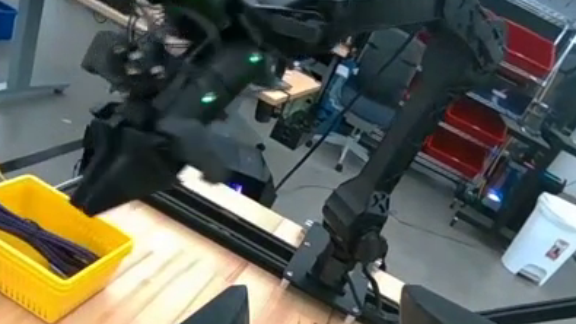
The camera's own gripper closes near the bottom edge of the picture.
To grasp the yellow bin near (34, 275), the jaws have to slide left.
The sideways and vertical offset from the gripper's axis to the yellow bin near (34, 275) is 24.5 cm to the left and 13.5 cm down.
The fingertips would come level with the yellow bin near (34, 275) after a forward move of 29.8 cm.
